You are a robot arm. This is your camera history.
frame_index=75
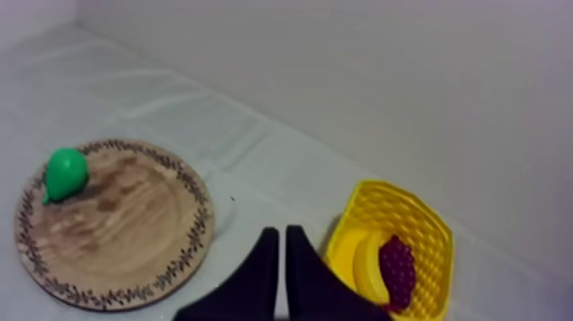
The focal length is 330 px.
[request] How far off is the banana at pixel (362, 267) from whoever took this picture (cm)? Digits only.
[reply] 46.4
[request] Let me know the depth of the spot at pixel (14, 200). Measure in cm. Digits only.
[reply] 37.1
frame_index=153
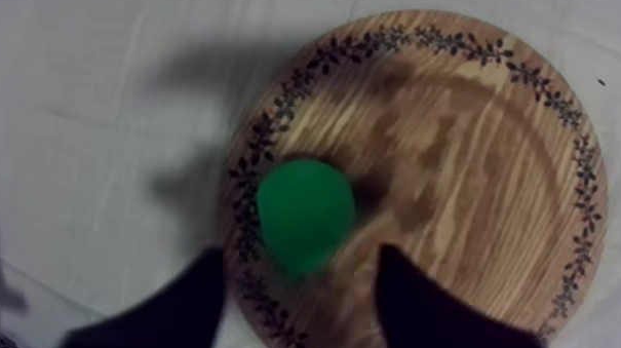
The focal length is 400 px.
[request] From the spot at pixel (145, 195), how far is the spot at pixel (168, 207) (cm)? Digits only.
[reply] 2.3
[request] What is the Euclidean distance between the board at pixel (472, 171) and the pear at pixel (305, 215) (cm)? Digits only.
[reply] 13.1
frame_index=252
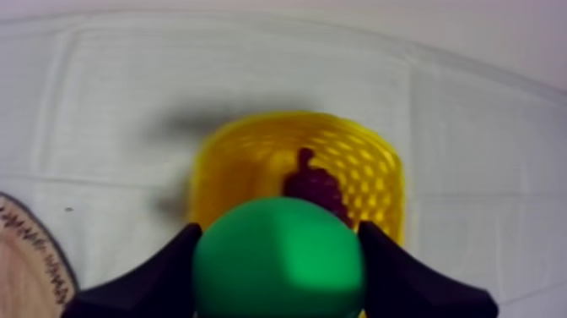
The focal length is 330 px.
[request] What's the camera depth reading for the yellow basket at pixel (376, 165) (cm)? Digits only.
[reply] 29.9
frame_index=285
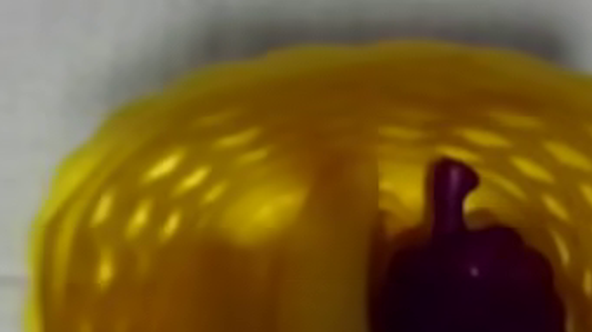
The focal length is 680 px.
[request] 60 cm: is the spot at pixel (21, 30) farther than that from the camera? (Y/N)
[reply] N
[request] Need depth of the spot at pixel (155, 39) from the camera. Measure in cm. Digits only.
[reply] 25.0
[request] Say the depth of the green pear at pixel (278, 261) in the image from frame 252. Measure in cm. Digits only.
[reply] 9.4
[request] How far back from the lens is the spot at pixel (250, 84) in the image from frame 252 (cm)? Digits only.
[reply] 36.0
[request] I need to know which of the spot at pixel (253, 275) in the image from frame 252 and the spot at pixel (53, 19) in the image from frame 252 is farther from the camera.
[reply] spot at pixel (53, 19) in the image from frame 252
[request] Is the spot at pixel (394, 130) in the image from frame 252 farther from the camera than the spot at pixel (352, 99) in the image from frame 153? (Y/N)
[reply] Y
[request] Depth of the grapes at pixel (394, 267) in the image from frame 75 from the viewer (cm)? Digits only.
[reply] 46.0
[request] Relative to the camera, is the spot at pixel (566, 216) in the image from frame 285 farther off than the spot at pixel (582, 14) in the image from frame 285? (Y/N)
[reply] N
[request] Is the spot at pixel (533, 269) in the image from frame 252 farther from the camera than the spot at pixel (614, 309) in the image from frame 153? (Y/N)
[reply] Y
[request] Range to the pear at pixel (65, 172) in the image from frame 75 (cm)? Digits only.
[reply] 38.9
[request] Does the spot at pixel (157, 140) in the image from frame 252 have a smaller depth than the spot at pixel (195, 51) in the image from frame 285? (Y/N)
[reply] N
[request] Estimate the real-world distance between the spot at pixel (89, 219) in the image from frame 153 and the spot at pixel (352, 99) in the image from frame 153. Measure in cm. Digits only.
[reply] 23.7
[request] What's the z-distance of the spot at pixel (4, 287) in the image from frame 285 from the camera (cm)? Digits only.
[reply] 24.5
